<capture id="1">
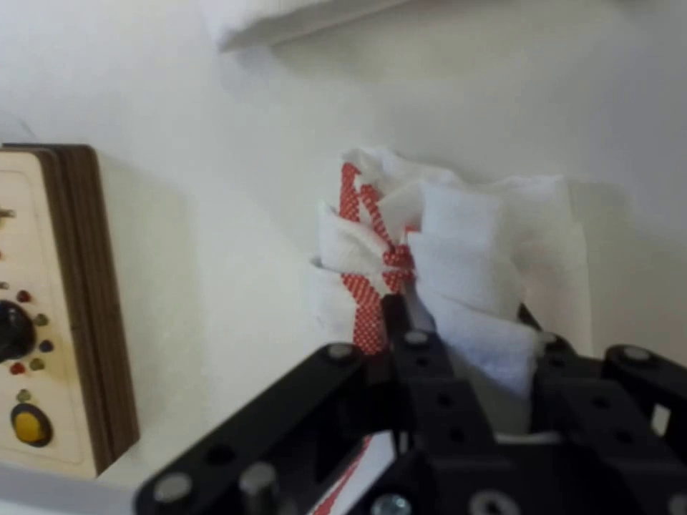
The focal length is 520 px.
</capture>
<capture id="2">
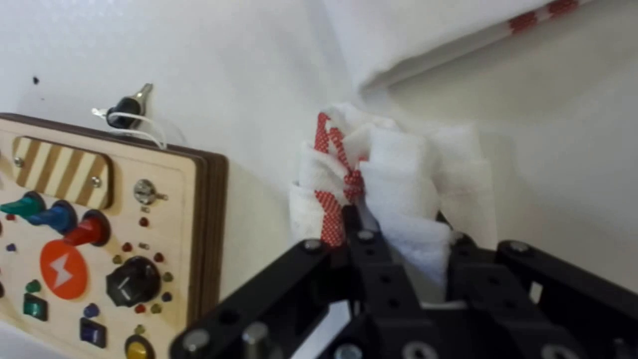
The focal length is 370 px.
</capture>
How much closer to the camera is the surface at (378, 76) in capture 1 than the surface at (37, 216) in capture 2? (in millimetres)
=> 40
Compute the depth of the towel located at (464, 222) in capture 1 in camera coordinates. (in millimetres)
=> 142
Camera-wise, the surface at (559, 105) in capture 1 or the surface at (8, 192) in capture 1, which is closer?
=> surface at (559, 105) in capture 1
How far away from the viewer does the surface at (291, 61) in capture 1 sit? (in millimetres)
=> 187
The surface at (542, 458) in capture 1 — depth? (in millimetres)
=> 92
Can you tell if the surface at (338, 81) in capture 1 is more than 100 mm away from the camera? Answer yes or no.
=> Yes
